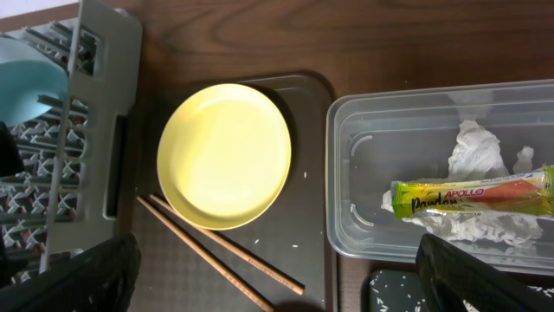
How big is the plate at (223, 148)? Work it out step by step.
Actual size ~ 18.7 cm
Edges: (224, 84), (224, 229)
Apparent size = 229 - 84 = 145 px
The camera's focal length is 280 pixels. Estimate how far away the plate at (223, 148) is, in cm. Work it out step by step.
Distance = focal length * actual size / apparent size = 280 * 18.7 / 145 = 36.1 cm
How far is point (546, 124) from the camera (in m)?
0.275
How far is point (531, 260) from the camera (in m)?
0.261
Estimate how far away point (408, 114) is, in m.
0.311
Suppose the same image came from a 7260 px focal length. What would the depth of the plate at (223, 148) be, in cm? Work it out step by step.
Distance = focal length * actual size / apparent size = 7260 * 18.7 / 145 = 936.3 cm
